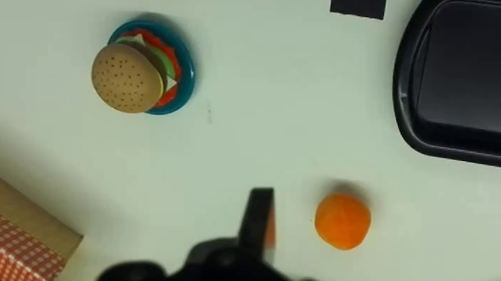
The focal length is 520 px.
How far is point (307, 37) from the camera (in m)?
0.49
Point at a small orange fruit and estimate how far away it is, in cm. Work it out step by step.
Pixel: (343, 221)
Opposite edges: (317, 208), (367, 233)
Apparent span = √((367 − 317)² + (233 − 208)²) = 56 px
Actual span ≈ 5.4 cm
Depth = focal length × actual span ÷ apparent span = 520 × 5.4 ÷ 56 = 50.1 cm
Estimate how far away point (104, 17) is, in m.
0.53
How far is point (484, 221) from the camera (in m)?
0.52
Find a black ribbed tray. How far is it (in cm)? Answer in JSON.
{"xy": [485, 70], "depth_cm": 46.8}
